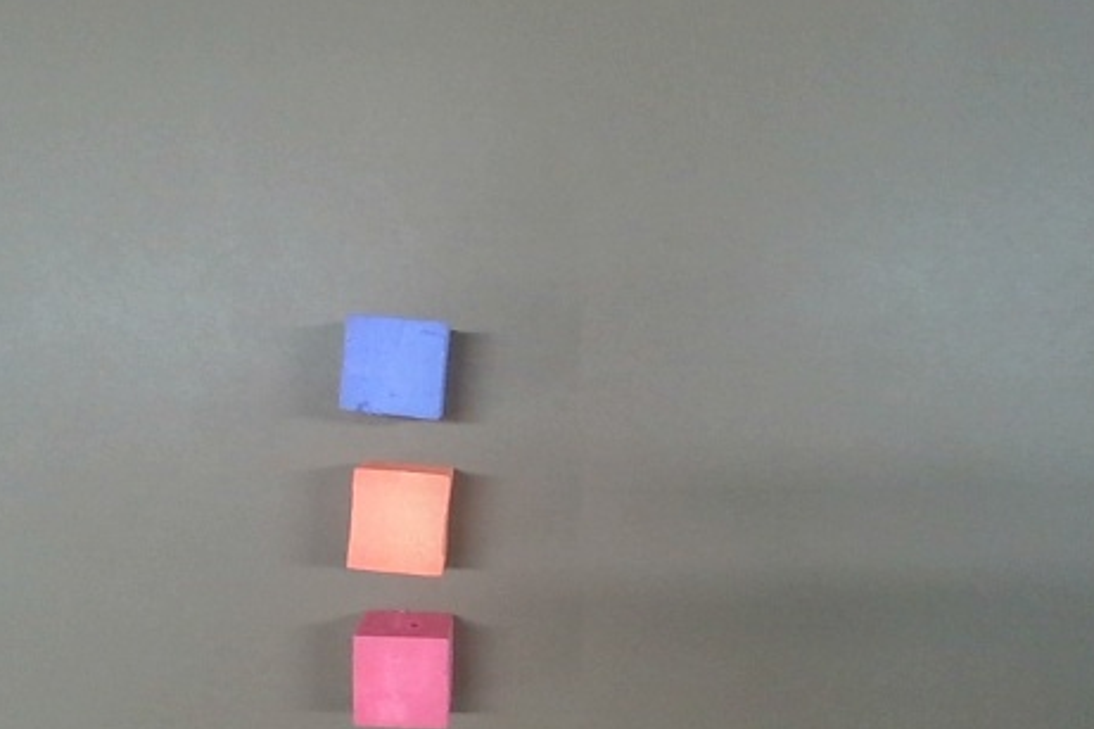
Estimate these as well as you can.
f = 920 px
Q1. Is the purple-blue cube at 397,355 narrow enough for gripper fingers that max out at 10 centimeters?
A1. Yes.

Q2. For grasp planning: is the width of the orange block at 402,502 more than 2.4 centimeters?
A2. Yes.

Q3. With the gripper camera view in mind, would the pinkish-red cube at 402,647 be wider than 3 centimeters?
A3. Yes.

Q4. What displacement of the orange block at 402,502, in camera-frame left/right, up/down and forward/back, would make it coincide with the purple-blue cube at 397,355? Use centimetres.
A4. Left 0.2 centimeters, then up 9.0 centimeters, then back 1.2 centimeters.

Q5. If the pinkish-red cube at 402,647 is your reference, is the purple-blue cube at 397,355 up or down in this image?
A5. Up.

